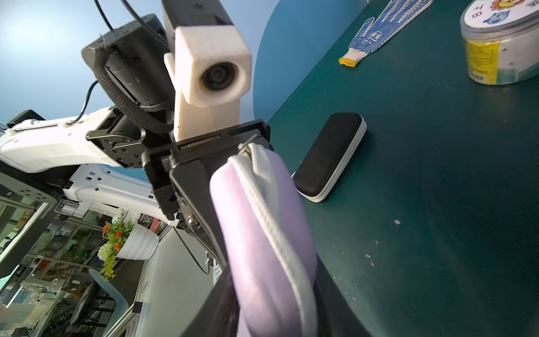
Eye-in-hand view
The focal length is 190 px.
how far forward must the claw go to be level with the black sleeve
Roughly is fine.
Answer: Roughly 253 millimeters.
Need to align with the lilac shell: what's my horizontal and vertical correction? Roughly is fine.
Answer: Move the gripper 5 millimeters left and 37 millimeters up.
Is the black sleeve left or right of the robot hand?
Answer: Looks like right.
